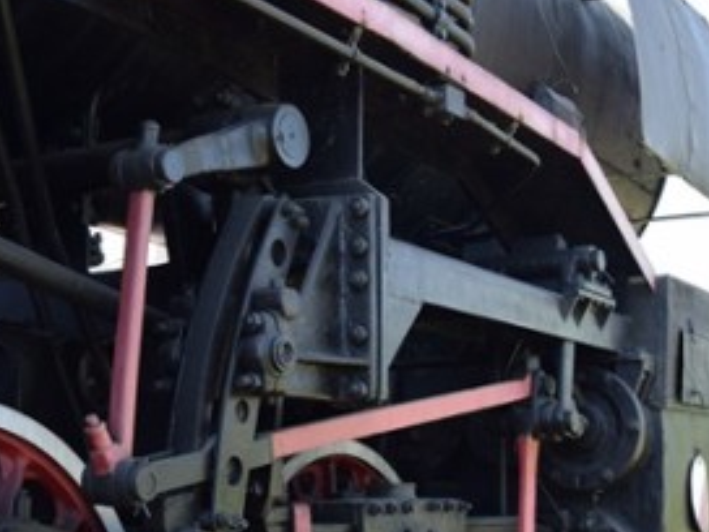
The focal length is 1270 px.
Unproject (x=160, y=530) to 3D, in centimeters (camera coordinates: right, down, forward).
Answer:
(-39, 54, 255)

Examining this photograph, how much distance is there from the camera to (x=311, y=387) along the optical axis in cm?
298

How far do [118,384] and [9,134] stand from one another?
0.96 meters

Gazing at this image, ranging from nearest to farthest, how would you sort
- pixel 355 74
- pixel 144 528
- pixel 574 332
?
pixel 144 528 < pixel 355 74 < pixel 574 332

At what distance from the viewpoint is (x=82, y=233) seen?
3.33 meters

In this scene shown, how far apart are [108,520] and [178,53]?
109 centimetres

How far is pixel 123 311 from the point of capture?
248cm

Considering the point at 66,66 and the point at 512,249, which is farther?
the point at 512,249

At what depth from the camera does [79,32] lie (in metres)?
2.87

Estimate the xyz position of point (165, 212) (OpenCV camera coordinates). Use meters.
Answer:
(-0.51, -0.14, 3.42)

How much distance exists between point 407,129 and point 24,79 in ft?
3.94

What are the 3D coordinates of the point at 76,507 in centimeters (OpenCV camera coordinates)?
(-64, 55, 288)

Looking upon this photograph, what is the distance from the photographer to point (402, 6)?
10.6 feet

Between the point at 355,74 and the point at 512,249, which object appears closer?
the point at 355,74

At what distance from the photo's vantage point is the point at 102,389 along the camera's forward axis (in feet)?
10.3

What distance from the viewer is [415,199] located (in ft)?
14.4

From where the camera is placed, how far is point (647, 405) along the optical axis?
436 centimetres

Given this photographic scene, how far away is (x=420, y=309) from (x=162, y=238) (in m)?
0.89

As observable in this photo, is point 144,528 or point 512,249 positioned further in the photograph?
point 512,249

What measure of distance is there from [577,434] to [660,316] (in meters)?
0.62

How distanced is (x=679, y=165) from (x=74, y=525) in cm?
242

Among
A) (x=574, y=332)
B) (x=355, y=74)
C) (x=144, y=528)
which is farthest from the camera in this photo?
(x=574, y=332)

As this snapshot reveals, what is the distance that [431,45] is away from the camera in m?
3.20
